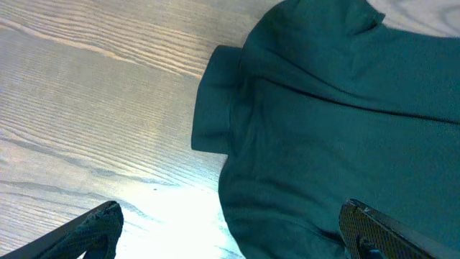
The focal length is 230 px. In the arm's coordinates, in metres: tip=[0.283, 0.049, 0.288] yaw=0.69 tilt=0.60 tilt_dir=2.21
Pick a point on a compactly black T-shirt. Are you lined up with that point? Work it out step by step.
Compactly black T-shirt: pixel (328, 108)
Where the gripper would land if it went straight down: (224, 175)
Gap right in the image ≈ 0.179 m
Gap up in the image ≈ 0.116 m
Image right, in the arm's axes = (cos(yaw), sin(yaw)) = (cos(0.69), sin(0.69)) = (0.771, 0.637)
Image up, in the arm's axes = (-sin(yaw), cos(yaw)) = (-0.637, 0.771)
Move = gap right × image right + gap up × image up = 0.179 × (0.771, 0.637) + 0.116 × (-0.637, 0.771) = (0.064, 0.203) m
New position = tip + move = (0.283, 0.049) + (0.064, 0.203) = (0.347, 0.252) m
Distance to move = √(0.064² + 0.203²) = 0.213 m
Lined up (within 0.02 m)? 0.213 ≥ 0.02, so no
